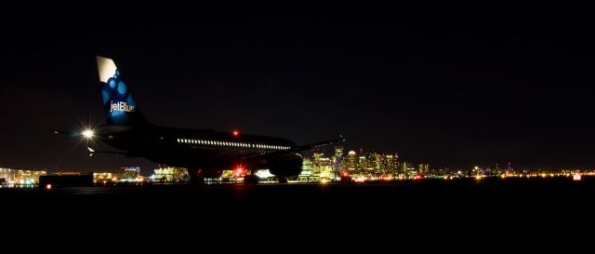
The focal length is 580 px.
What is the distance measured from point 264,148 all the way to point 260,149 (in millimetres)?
856

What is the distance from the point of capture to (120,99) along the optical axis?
119ft

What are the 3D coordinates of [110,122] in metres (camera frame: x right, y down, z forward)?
(-11.68, -0.29, 36.03)

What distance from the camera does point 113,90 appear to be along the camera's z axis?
1416 inches

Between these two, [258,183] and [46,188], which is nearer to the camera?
[46,188]

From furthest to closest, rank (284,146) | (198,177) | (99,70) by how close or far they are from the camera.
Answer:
(284,146), (198,177), (99,70)

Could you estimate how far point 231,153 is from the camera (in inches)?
1719

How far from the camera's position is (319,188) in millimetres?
31516

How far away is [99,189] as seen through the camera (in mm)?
33062

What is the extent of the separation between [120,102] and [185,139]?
5.14 m

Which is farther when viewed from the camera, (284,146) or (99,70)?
(284,146)

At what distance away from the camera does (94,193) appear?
2464 centimetres

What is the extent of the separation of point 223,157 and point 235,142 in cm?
246

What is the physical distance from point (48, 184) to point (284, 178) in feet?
64.6

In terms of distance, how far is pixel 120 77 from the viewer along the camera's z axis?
3622cm

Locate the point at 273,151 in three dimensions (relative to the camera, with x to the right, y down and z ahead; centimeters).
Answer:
(-203, 207, 4953)

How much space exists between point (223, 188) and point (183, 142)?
8.59 metres

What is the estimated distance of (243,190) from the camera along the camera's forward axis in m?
28.0

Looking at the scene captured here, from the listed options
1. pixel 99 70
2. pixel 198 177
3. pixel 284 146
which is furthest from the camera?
pixel 284 146

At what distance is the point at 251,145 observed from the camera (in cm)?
4694

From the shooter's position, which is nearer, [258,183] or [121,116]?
[121,116]

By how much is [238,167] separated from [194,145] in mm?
5604

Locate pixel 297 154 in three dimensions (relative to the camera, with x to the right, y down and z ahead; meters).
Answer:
(0.04, 2.40, 49.72)
